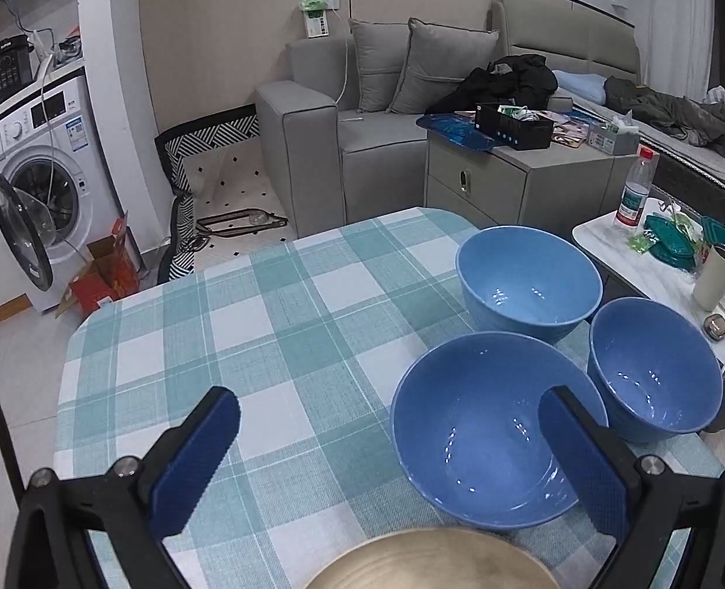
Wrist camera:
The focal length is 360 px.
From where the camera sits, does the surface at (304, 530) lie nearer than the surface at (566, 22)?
Yes.
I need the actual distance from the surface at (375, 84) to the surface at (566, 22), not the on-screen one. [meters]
1.59 m or so.
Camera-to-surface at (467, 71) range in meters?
Maybe 1.29 m.
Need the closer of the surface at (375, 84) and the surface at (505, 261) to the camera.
Closer: the surface at (505, 261)
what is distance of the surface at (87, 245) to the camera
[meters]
1.07 m.
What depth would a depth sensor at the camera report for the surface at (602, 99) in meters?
Looks like 1.47 m.
